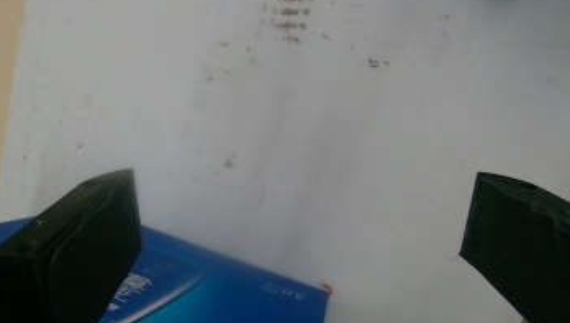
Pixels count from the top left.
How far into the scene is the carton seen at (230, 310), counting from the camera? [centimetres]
~22.6 centimetres.
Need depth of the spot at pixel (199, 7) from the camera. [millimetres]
~306 millimetres.
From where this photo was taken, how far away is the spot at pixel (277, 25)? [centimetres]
~29.5 centimetres.
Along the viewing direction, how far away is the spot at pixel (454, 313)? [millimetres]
~282 millimetres.
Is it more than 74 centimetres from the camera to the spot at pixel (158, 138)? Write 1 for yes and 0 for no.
0
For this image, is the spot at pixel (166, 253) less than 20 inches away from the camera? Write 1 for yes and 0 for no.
1
